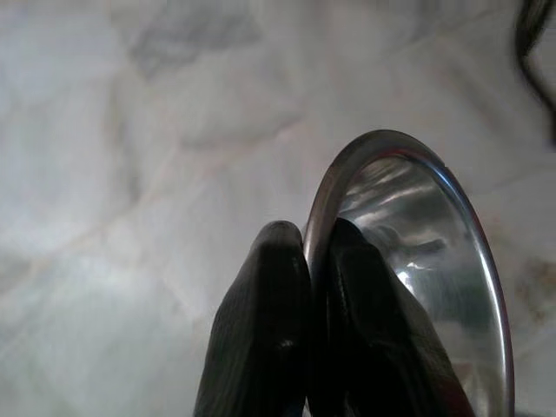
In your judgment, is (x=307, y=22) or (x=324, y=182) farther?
(x=307, y=22)

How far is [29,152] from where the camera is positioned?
0.717 meters

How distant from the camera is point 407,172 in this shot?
0.475 feet

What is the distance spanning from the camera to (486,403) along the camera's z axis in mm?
149

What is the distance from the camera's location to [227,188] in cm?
68.9

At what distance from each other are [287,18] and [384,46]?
225 millimetres

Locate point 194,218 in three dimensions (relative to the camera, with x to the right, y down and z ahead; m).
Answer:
(-0.169, 0.020, 0.682)

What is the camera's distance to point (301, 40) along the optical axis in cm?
77.7

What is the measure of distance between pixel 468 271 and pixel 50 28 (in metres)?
0.947

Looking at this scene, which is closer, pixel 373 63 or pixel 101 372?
pixel 101 372

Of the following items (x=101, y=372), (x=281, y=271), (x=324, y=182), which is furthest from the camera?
(x=101, y=372)

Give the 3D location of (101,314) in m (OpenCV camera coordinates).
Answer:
(-0.341, 0.202, 0.664)

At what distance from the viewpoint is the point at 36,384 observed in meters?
0.655

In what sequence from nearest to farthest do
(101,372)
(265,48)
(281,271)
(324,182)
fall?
(281,271) → (324,182) → (101,372) → (265,48)

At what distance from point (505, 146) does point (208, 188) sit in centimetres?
66.7

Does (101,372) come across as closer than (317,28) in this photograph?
Yes

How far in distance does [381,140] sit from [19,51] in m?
0.947

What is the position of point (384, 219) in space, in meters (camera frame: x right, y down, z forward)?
(0.046, 0.005, 0.158)

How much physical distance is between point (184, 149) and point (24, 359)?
1.621ft

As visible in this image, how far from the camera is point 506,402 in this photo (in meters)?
0.148

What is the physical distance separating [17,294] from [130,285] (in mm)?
213

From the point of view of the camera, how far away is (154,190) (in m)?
0.685

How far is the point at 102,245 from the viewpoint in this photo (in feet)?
2.209
